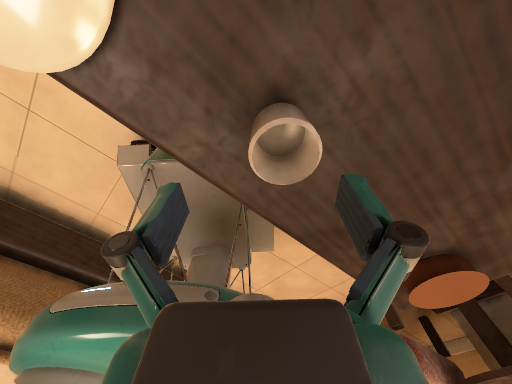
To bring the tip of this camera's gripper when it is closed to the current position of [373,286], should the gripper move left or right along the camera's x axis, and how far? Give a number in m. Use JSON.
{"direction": "right", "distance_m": 0.036}

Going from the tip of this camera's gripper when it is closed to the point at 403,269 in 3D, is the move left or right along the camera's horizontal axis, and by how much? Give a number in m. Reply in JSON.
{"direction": "right", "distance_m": 0.055}

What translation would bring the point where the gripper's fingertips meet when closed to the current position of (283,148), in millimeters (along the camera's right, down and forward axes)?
(35, -61, 158)

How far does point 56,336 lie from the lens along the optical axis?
0.307 meters

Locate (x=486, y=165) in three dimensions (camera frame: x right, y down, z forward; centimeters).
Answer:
(33.7, -3.9, 31.2)

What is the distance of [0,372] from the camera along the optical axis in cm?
74.2

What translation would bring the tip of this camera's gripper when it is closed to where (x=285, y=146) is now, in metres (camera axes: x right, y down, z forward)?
(0.038, -0.063, 0.156)

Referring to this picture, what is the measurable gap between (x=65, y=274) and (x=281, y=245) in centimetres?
100.0

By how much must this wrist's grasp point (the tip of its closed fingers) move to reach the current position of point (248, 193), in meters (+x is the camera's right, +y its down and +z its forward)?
(-0.015, 0.001, 0.208)

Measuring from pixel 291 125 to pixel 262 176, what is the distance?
0.083 meters

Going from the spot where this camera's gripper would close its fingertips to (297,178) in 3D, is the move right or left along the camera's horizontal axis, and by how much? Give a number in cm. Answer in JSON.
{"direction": "right", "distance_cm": 4.6}

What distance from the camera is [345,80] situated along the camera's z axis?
24.7 centimetres

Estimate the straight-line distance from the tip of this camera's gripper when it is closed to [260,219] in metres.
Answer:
0.696

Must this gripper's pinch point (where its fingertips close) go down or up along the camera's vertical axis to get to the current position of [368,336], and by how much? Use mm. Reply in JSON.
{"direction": "down", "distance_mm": 31}

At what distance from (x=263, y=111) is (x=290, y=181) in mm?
90

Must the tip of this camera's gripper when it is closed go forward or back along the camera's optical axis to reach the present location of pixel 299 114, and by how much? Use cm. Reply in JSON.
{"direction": "forward", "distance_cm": 9.3}

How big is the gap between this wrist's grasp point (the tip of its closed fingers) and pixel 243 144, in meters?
0.173

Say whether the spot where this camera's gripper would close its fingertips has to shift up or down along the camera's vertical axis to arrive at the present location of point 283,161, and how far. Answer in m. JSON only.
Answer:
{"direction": "up", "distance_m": 0.042}

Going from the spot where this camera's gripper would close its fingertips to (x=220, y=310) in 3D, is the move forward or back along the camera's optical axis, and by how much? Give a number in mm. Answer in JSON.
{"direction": "back", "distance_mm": 103}

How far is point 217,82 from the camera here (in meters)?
0.249
